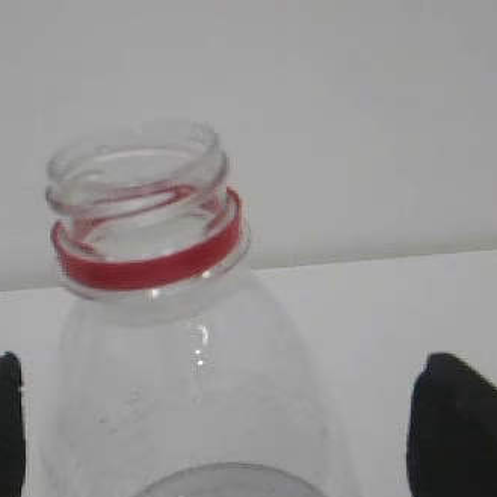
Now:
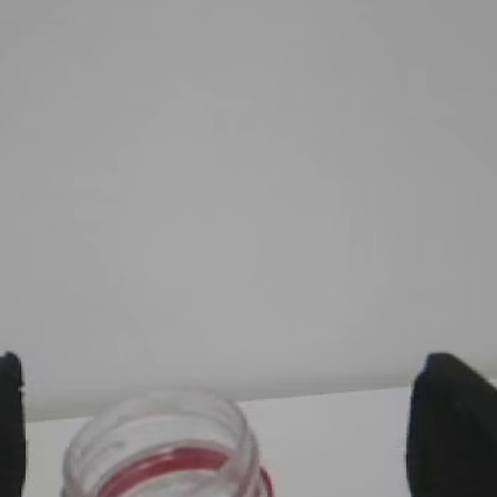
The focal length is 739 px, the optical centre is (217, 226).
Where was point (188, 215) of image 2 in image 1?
[171, 83]
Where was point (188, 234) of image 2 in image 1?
[171, 103]
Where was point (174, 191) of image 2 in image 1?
[158, 57]
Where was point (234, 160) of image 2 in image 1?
[219, 26]
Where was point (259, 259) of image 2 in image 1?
[241, 130]
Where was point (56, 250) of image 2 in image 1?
[39, 116]
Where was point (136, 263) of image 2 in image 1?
[119, 132]
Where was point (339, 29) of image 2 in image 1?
out of view
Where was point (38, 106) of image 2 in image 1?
out of view
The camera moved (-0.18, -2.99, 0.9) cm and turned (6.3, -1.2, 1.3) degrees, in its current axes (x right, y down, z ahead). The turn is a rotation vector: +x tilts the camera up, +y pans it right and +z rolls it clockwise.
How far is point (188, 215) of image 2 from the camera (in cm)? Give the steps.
Same point in image 1: (171, 83)
Lens distortion: small
Without the rotation = (171, 83) rotated by (-6.3, 1.2, -1.3) degrees = (185, 167)
Shift in y = 167 - 215 = -48 px
Pixels from centre = 167 - 226 = -59 px
Depth = (focal length × move down - pixels from centre × move ahead) / shift = (739 × (-2.99) - (-59) × 0.9) / (-48) = (-2209.61 - (-53.1)) / (-48) = -2156.51 / (-48) = 44.9 cm
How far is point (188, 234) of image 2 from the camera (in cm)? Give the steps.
Same point in image 1: (171, 103)
Lens distortion: small
Without the rotation = (171, 103) rotated by (-6.3, 1.2, -1.3) degrees = (185, 186)
Shift in y = 186 - 234 = -48 px
Pixels from centre = 186 - 226 = -40 px
Depth = (focal length × move down - pixels from centre × move ahead) / shift = (739 × (-2.99) - (-40) × 0.9) / (-48) = (-2209.61 - (-36)) / (-48) = -2173.61 / (-48) = 45.3 cm
